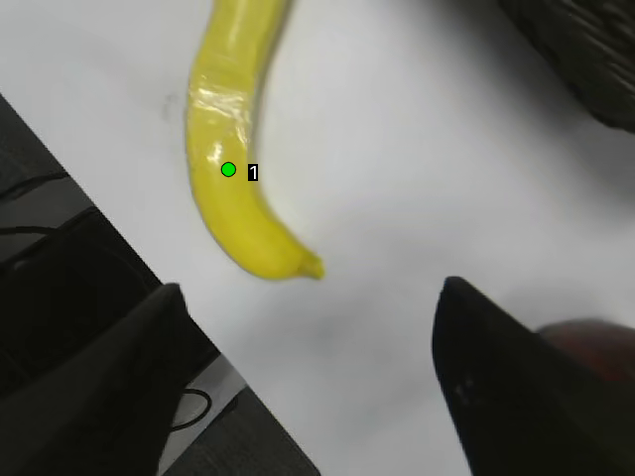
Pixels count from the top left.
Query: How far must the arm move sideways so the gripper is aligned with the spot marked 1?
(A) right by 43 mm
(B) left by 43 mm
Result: (B) left by 43 mm
